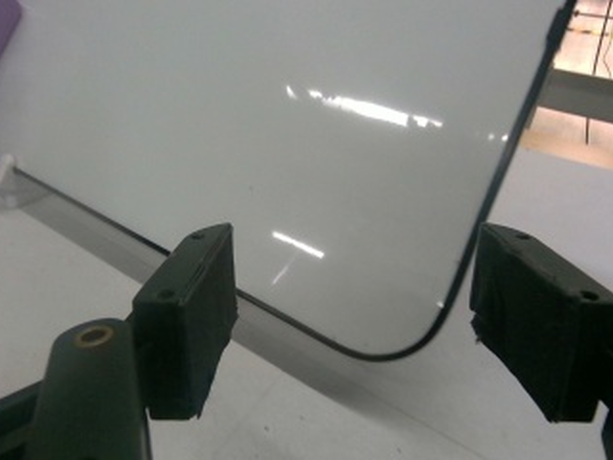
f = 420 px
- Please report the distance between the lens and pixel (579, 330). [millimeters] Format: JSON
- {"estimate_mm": 67}
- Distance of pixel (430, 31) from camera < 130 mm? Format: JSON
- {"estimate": false}
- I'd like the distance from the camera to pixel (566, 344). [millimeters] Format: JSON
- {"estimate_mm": 70}
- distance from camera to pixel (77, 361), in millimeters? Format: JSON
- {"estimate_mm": 61}
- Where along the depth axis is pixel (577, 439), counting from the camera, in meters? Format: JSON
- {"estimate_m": 0.166}
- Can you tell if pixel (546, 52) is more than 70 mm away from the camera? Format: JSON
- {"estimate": true}
